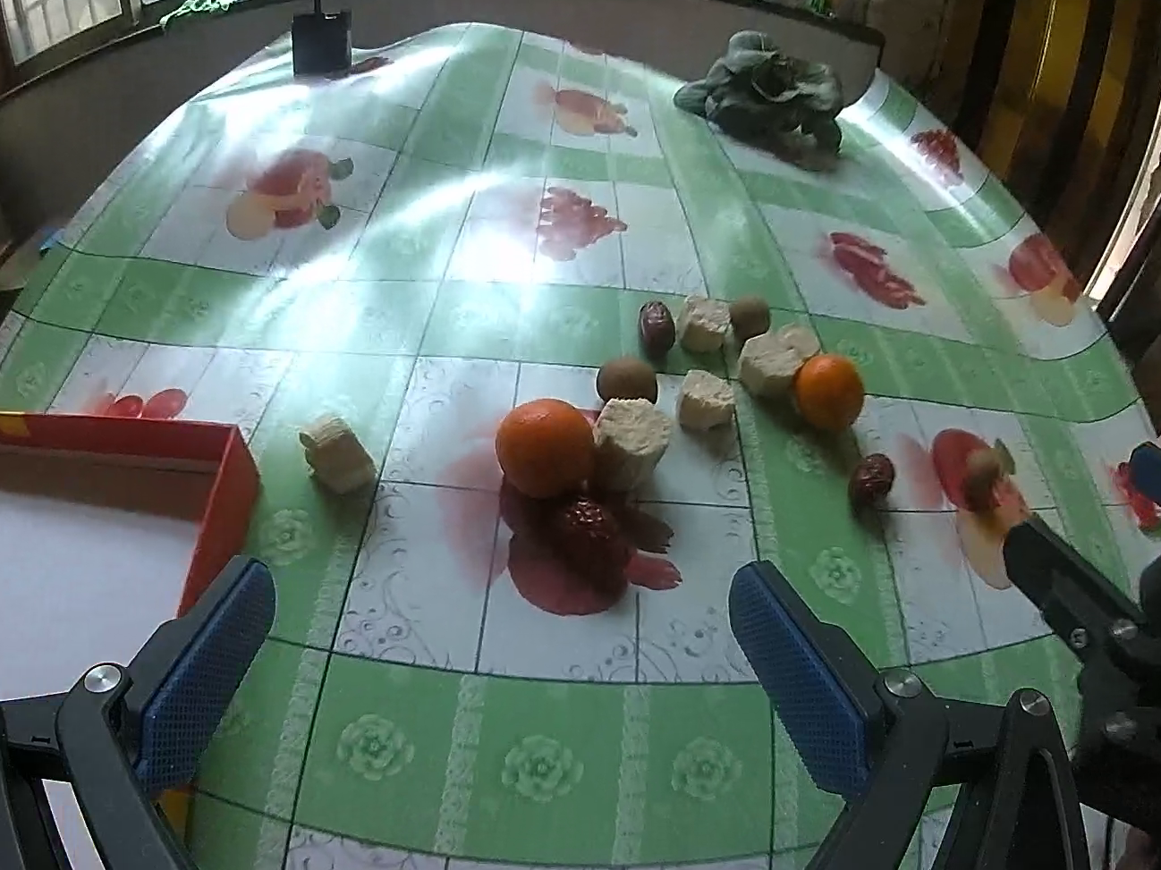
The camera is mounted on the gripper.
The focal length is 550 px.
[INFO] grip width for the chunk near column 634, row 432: 1.0 in
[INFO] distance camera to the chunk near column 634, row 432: 7.3 in
